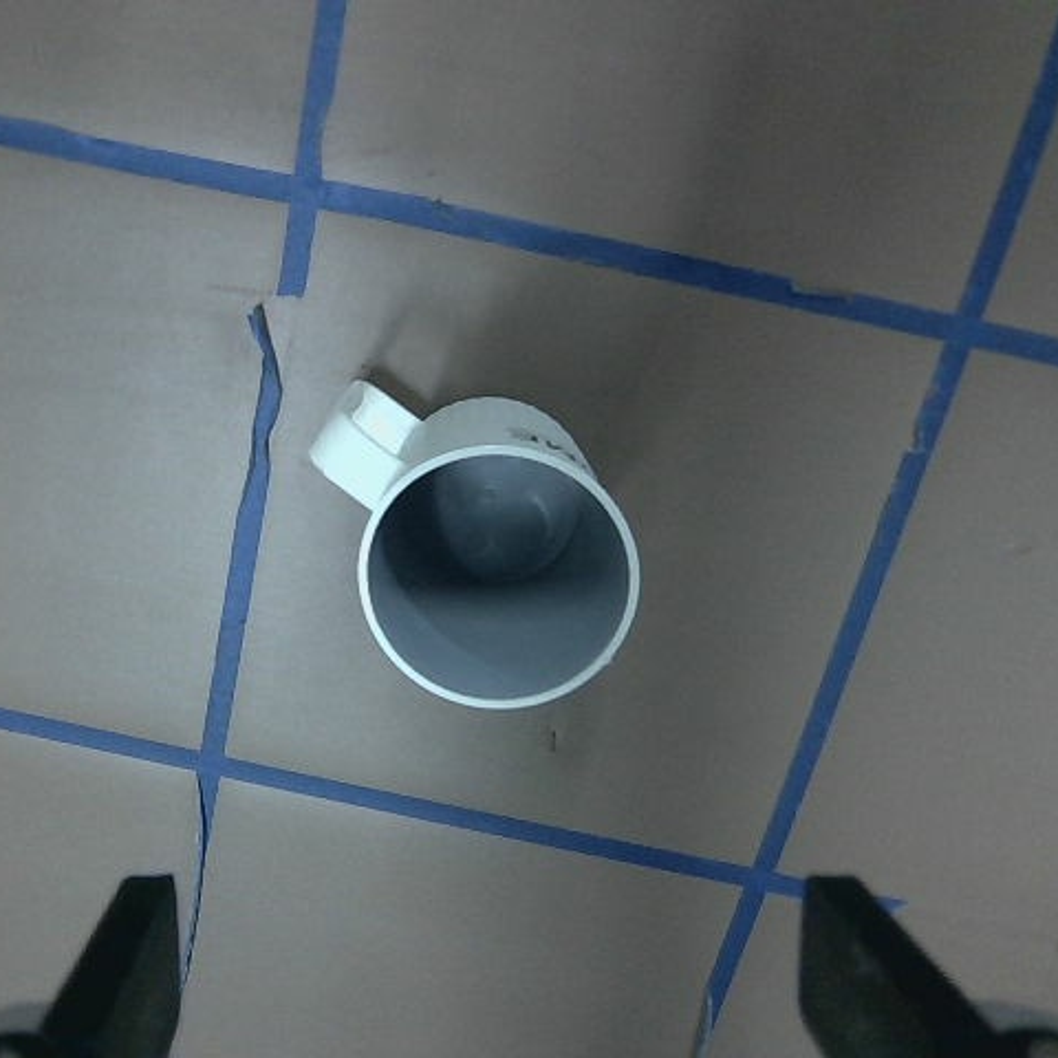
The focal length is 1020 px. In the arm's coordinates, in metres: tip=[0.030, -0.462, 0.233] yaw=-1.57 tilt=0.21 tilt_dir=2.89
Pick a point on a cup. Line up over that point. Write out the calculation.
Cup: at (497, 556)
Where the gripper would land: (467, 490)
Error right in the image ≈ 0.012 m
Error up in the image ≈ -0.027 m
Image right, in the arm's axes = (cos(yaw), sin(yaw)) = (cos(-1.57), sin(-1.57)) = (0.001, -1.000)
Image up, in the arm's axes = (-sin(yaw), cos(yaw)) = (1.000, 0.001)
Move = error right · image right + error up · image up = 0.012 · (0.001, -1.000) + (-0.027) · (1.000, 0.001) = (-0.027, -0.012) m
Goal = tip + move = (0.030, -0.462) + (-0.027, -0.012) = (0.003, -0.474) m
Distance to move = √((-0.027)² + (-0.012)²) = 0.030 m
Lined up already (within 0.02 m)? 0.030 ≥ 0.02, so no
